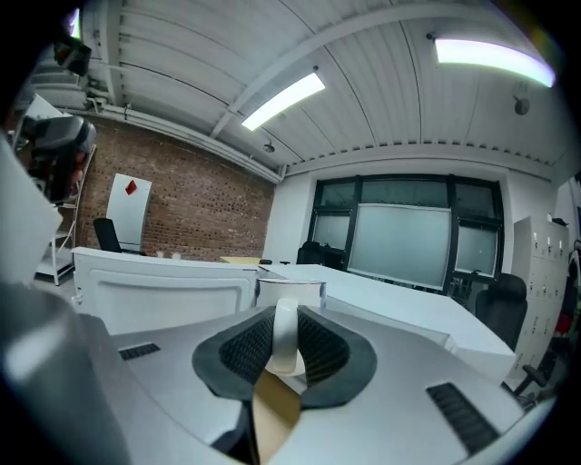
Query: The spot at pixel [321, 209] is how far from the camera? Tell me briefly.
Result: The depth of the spot at pixel [321, 209] is 297.0 cm.
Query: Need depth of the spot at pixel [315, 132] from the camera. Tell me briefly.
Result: The spot at pixel [315, 132] sits 194.0 cm from the camera.
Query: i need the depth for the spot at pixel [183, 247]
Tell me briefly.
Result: From where the picture was taken, the spot at pixel [183, 247] is about 221.9 cm away.
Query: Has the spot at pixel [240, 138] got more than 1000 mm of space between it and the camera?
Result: yes
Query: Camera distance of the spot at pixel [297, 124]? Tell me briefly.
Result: In camera coordinates, the spot at pixel [297, 124] has a depth of 184.7 cm.
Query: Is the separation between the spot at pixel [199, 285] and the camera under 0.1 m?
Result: no
